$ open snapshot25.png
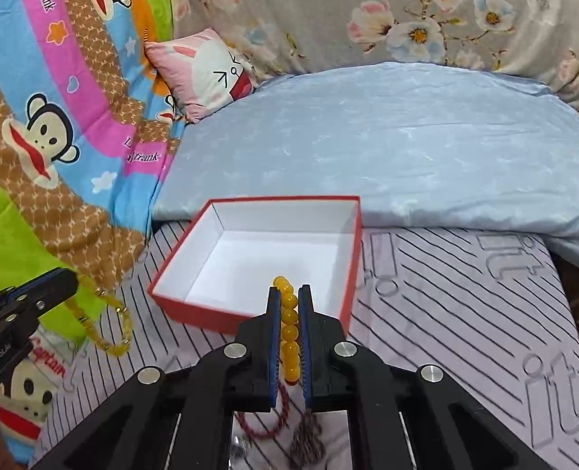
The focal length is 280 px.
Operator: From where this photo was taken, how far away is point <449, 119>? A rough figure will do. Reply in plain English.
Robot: Looks like 542 millimeters.
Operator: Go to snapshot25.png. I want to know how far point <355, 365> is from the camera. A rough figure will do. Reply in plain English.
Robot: The depth is 71 millimeters.
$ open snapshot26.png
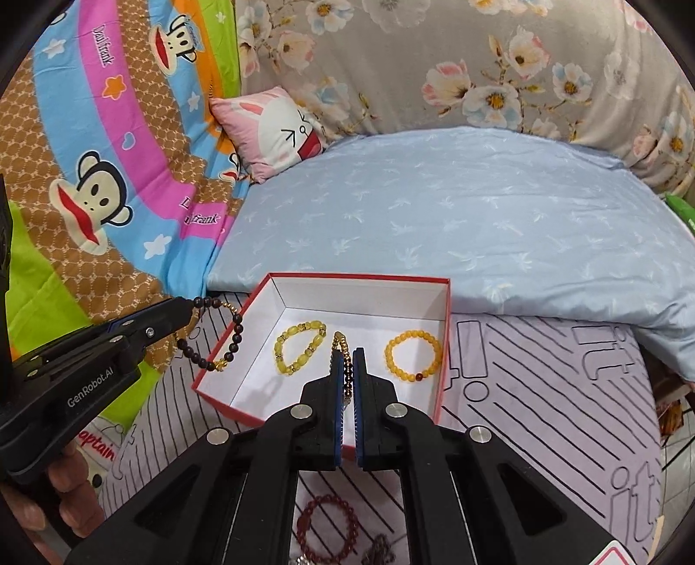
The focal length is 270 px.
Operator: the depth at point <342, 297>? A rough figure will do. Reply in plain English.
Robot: Around 334 millimeters.
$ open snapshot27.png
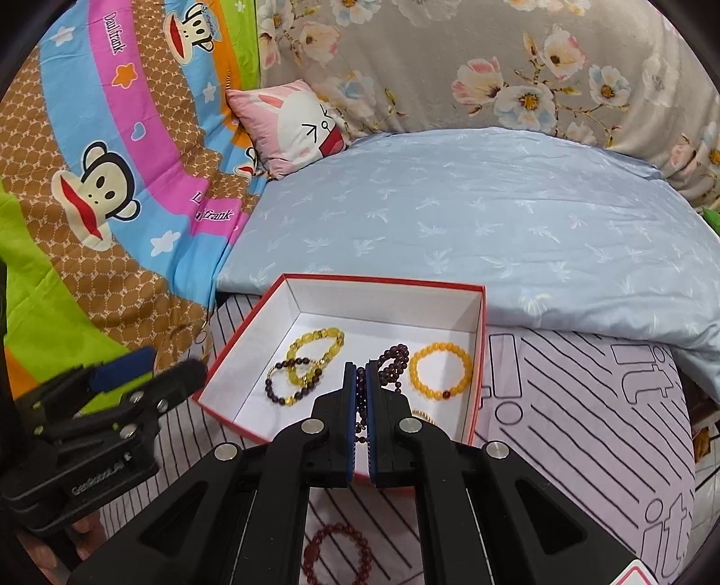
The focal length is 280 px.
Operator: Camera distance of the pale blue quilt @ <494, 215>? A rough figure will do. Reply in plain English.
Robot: Depth: 394 millimeters.
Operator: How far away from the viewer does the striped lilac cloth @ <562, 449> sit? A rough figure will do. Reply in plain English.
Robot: I'd estimate 168 millimeters.
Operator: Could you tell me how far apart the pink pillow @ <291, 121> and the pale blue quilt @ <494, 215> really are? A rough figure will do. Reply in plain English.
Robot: It's about 679 millimeters.
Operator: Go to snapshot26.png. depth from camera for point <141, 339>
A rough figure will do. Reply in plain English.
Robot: Maybe 101 millimeters.
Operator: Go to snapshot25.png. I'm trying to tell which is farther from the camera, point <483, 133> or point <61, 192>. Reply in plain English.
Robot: The more distant is point <483, 133>.
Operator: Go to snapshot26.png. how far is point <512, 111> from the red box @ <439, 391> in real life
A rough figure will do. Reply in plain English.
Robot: Best guess: 1003 millimeters.
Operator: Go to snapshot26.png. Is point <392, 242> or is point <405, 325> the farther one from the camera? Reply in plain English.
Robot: The more distant is point <392, 242>.
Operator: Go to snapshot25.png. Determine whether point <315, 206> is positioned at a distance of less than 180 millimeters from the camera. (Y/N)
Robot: N
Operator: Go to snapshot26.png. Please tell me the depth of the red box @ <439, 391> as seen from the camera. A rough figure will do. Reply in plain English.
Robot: It's about 185 millimeters away.
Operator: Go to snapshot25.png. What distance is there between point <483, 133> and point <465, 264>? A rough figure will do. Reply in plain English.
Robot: They're about 364 millimeters apart.
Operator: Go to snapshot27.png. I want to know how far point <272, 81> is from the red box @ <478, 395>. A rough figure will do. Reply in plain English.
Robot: The distance is about 1099 millimeters.
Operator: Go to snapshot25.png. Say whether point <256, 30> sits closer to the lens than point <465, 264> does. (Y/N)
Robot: N
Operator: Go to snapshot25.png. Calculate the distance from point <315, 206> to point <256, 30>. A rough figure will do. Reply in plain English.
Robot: My estimate is 918 millimeters.
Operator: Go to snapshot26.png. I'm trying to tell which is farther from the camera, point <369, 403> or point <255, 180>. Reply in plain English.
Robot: I think point <255, 180>.
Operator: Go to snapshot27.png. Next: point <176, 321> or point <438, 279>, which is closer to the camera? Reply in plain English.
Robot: Point <438, 279> is in front.
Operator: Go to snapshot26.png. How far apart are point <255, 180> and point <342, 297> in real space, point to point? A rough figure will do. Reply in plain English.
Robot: The distance is about 645 millimeters.
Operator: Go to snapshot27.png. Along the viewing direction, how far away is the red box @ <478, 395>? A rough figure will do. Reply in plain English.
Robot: Roughly 171 millimeters.
